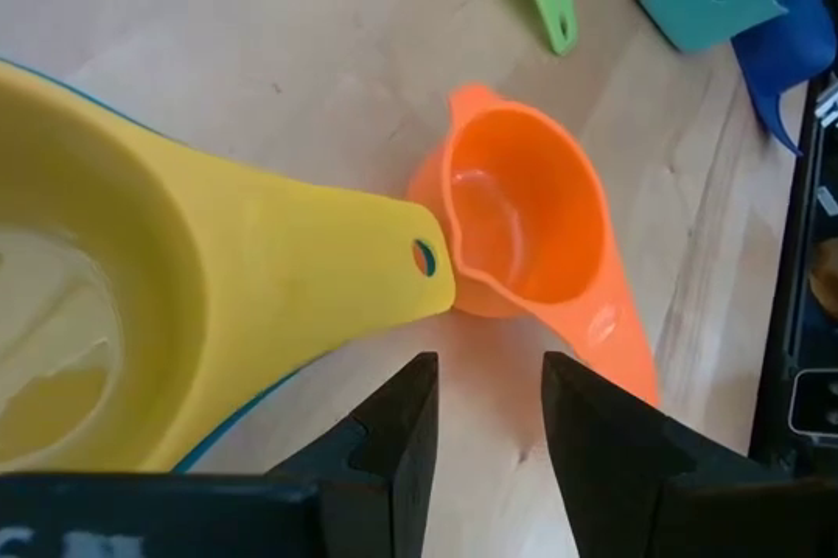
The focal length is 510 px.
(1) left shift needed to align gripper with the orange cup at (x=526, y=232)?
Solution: nope
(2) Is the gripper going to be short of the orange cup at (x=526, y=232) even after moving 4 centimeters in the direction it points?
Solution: yep
